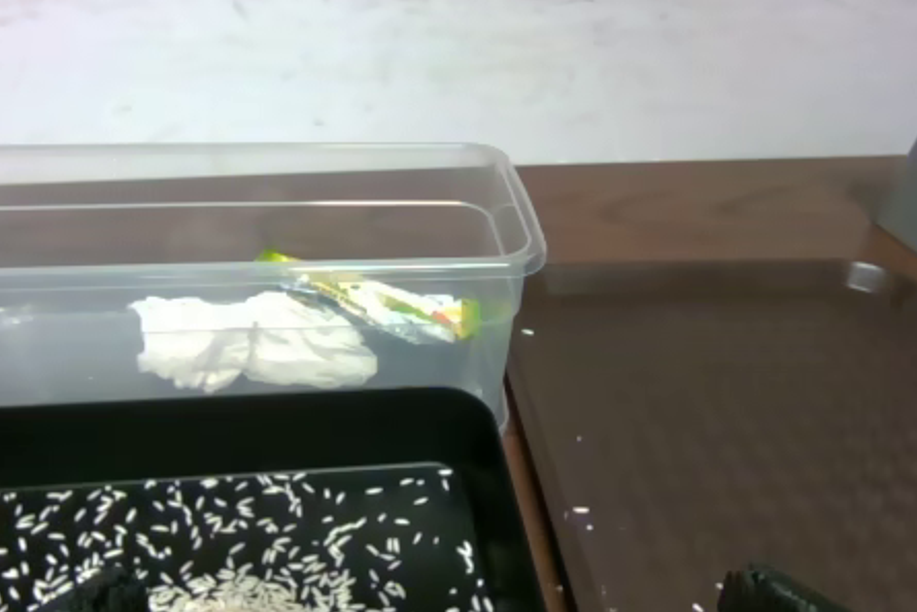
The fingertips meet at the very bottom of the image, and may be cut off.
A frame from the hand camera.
**Question:** left or right to line up w/ the brown plastic serving tray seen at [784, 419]?
**Answer:** right

